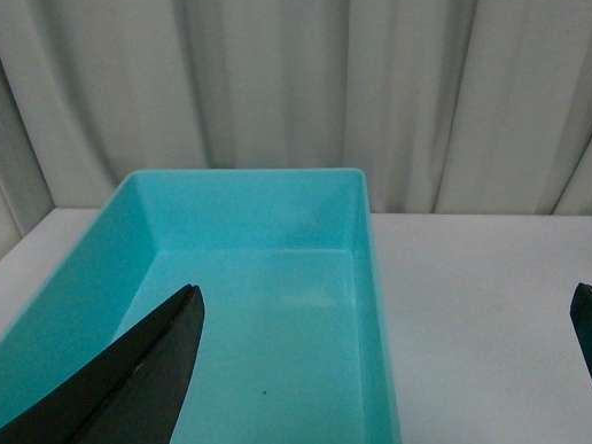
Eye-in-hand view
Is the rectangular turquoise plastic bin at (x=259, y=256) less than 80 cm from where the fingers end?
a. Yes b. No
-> a.
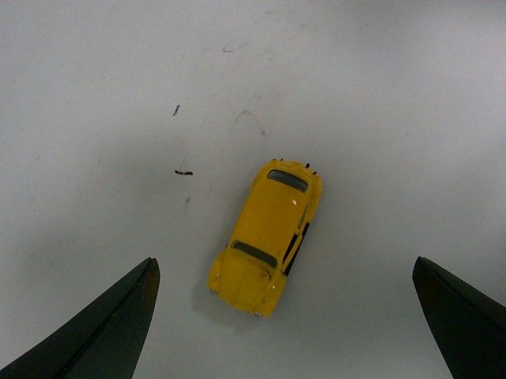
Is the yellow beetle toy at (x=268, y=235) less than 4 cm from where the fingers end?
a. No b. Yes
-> a.
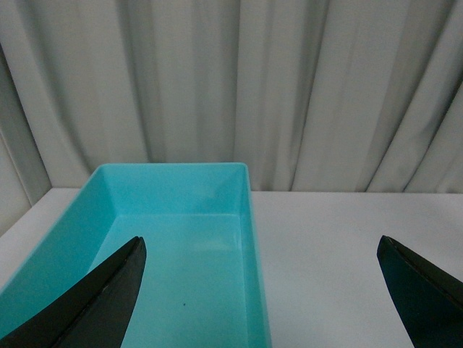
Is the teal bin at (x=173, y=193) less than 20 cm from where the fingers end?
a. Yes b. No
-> b.
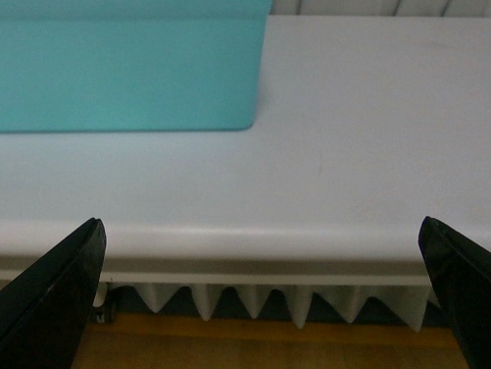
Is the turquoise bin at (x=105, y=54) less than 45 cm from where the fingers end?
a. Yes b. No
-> a.
